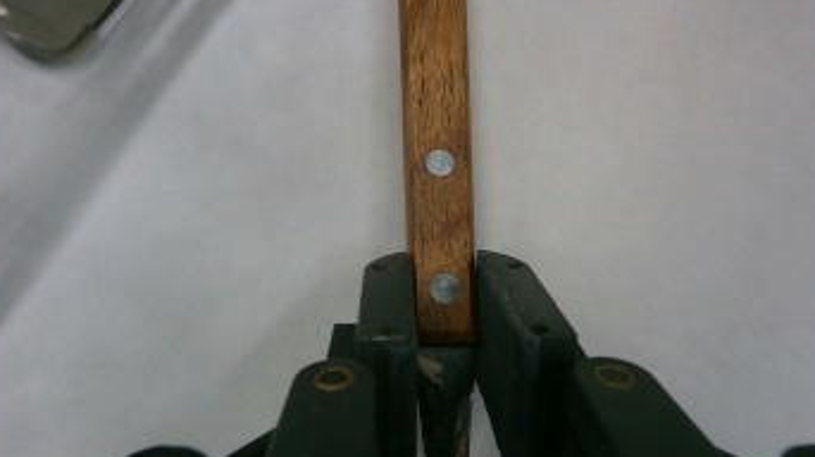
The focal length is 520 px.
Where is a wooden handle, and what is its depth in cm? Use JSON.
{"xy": [444, 10], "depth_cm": 10.3}
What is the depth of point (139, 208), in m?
0.120
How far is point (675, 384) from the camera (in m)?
0.110
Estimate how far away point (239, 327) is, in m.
0.113
